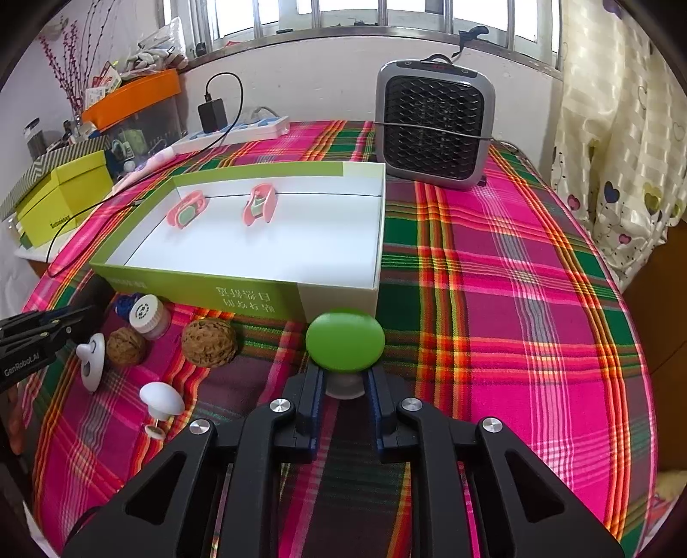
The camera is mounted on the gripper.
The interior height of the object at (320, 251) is 3.4 cm.
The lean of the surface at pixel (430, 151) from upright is 6 deg.
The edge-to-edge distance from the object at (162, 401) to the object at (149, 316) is 4.5 cm.
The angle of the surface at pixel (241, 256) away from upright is 89 deg.
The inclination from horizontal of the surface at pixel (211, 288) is 90 deg.
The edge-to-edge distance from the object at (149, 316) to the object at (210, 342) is 4.0 cm.
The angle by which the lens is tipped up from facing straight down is 43 deg.
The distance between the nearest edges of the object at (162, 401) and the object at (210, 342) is 1.8 cm.
